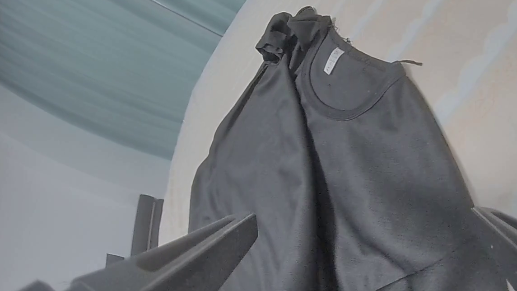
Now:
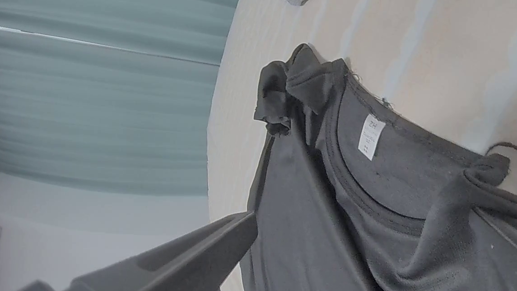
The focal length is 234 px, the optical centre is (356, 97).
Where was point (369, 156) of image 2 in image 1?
[328, 72]
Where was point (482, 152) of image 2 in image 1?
[392, 62]
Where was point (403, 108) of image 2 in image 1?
[357, 44]
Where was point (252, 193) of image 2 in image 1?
[226, 124]
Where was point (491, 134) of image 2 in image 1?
[401, 50]
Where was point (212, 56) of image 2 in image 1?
[218, 26]
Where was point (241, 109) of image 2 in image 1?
[233, 69]
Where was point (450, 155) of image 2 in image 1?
[376, 64]
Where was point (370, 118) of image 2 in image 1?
[336, 49]
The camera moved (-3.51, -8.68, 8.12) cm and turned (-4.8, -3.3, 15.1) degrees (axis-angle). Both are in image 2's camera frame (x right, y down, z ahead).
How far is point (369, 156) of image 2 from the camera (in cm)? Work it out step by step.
In image 1: (328, 72)
Lens distortion: small
With the camera's turn undone = (328, 72) rotated by (4.8, 3.3, -15.1) degrees = (333, 59)
Disparity in y = 59 − 156 = -97 px
Pixels from centre = 59 − 97 = -38 px
Depth = (focal length × move down − pixels from centre × move ahead) / disparity = (234 × (-8.68) − (-38) × 8.12) / (-97) = (-2031.12 − (-308.56)) / (-97) = -1722.56 / (-97) = 17.8 cm
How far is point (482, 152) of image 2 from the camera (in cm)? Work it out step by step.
In image 1: (392, 62)
Lens distortion: too large to triangulate
Depth ≈ 11.5 cm
